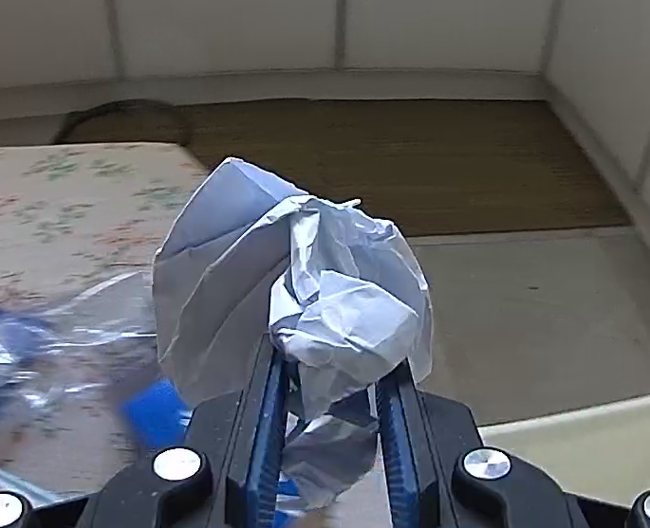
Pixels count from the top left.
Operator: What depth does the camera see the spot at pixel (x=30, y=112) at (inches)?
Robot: 40.6in.
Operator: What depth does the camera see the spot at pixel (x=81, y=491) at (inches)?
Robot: 11.1in.
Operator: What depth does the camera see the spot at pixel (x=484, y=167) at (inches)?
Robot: 37.0in.
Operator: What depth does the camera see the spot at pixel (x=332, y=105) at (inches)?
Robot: 42.1in.
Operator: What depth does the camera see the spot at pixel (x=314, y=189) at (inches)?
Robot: 35.2in.
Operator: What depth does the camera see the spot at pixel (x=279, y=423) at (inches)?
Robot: 3.8in.
